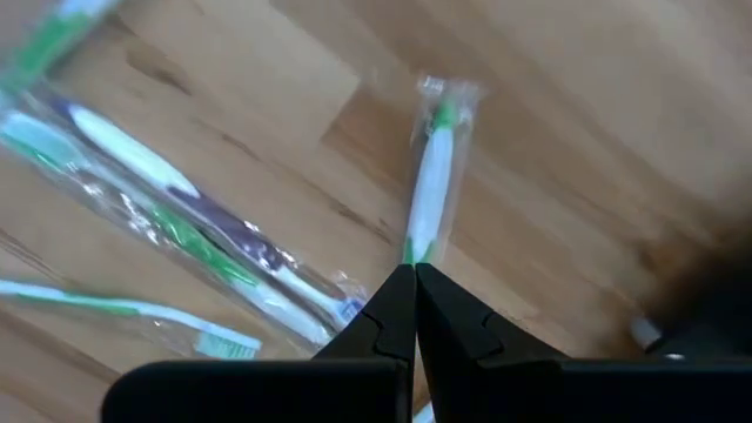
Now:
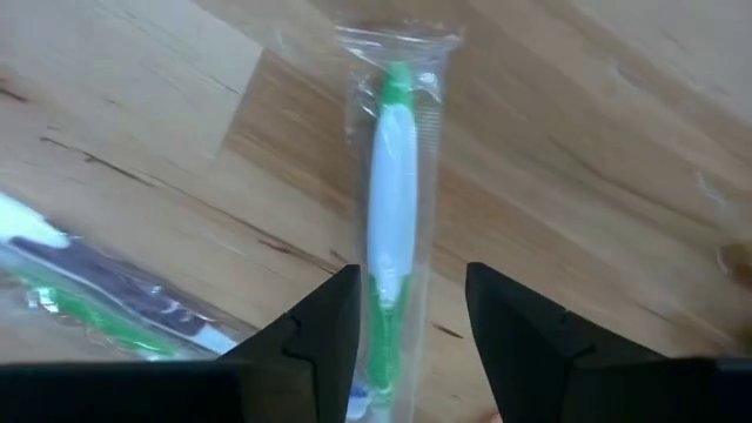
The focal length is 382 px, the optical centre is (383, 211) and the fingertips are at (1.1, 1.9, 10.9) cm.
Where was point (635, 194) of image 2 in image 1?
[584, 202]
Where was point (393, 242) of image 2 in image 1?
[427, 219]
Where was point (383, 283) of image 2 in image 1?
[417, 244]
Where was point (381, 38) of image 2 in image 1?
[442, 85]
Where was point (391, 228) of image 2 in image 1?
[429, 207]
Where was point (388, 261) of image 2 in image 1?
[421, 231]
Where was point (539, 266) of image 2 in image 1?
[519, 244]
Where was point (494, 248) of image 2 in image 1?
[491, 229]
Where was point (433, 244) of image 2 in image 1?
[452, 222]
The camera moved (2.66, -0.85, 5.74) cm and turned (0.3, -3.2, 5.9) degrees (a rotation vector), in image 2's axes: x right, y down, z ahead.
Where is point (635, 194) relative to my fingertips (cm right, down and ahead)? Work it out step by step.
In image 1: (584, 202)
Lens distortion: small
Corrected for the turn = (584, 202) rotated by (-0.3, 3.2, -5.9) degrees = (610, 181)
Shift in x = 610 - 635 = -25 px
Pixels from centre = 610 - 383 = 227 px
Depth = (focal length · move right - pixels from centre · move ahead) / shift = (382 · 2.66 - 227 · 5.74) / (-25) = (1016.12 - 1302.98) / (-25) = -286.86 / (-25) = 11.5 cm
Right of the camera = (x - centre x) · depth / focal length = (635 - 383) · 11.5 / 382 = 7.6 cm
Down from the camera = (y - centre y) · depth / focal length = (194 - 211) · 11.5 / 382 = -0.5 cm
Offset = (right, down, depth) - fingertips = (7.6, -0.5, 11.5) - (1.1, 1.9, 10.9) = (6.5, -2.4, 0.6) cm
If I closed now, would that point be between the fingertips? no
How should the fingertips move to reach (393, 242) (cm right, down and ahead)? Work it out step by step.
In image 1: (427, 219)
Lens distortion: small
Corrected for the turn = (427, 219) rotated by (-0.3, 3.2, -5.9) degrees = (449, 215)
Shift in x = 449 - 393 = 56 px
Pixels from centre = 449 - 383 = 66 px
Depth = (focal length · move right - pixels from centre · move ahead) / shift = (382 · 2.66 - 66 · 5.74) / 56 = (1016.12 - 378.84) / 56 = 637.28 / 56 = 11.4 cm
Right of the camera = (x - centre x) · depth / focal length = (393 - 383) · 11.4 / 382 = 0.3 cm
Down from the camera = (y - centre y) · depth / focal length = (242 - 211) · 11.4 / 382 = 0.9 cm
Offset = (right, down, depth) - fingertips = (0.3, 0.9, 11.4) - (1.1, 1.9, 10.9) = (-0.8, -1.0, 0.5) cm
If I closed now, would that point be between the fingertips? maybe
